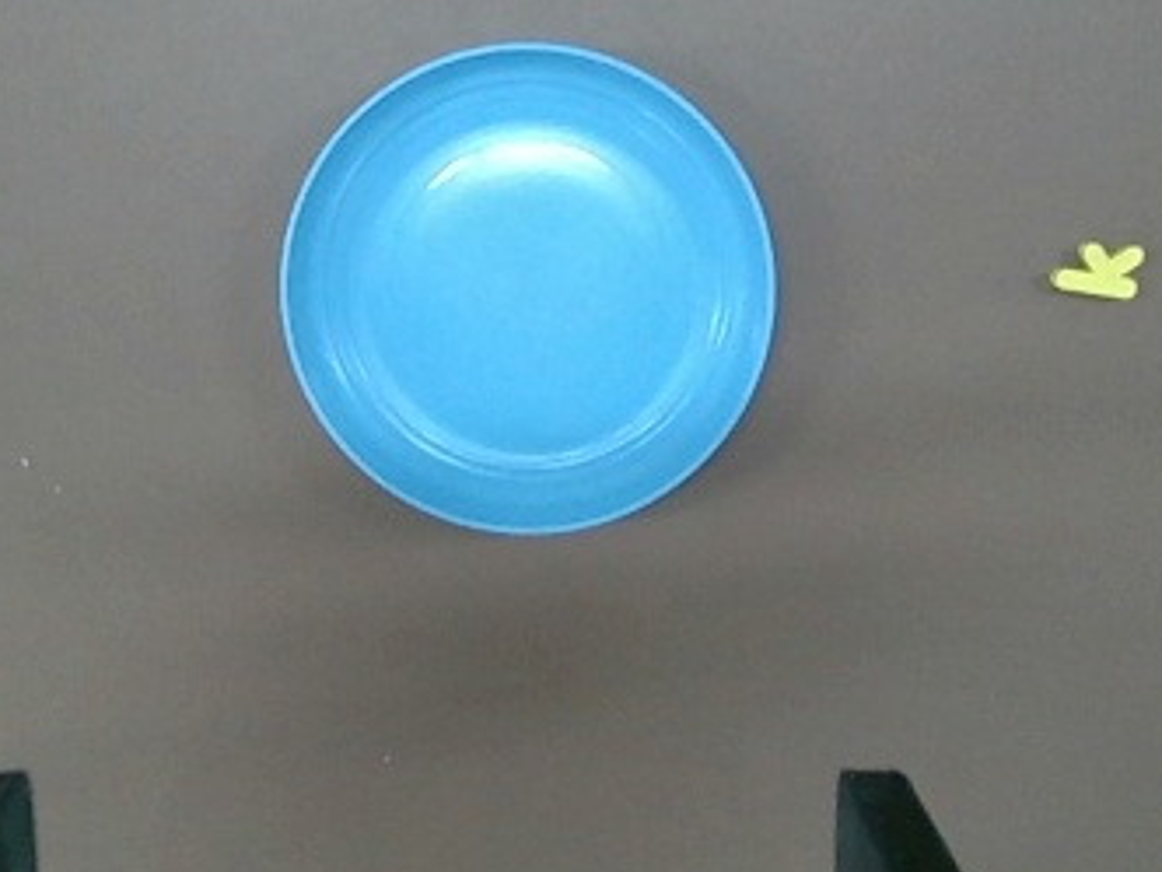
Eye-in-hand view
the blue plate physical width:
197 mm
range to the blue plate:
559 mm
